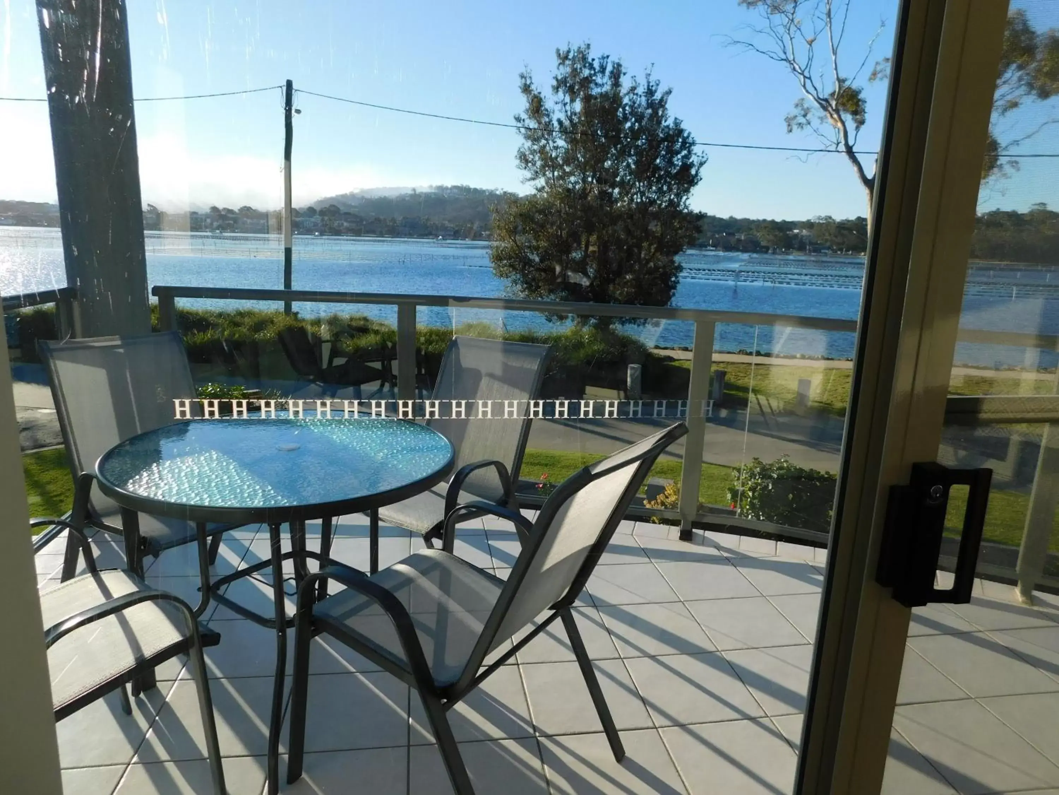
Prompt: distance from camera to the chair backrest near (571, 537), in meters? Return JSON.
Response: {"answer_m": 1.573}

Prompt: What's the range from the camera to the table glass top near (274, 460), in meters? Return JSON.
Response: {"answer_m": 1.791}

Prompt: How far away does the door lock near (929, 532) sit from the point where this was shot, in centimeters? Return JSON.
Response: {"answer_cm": 103.2}

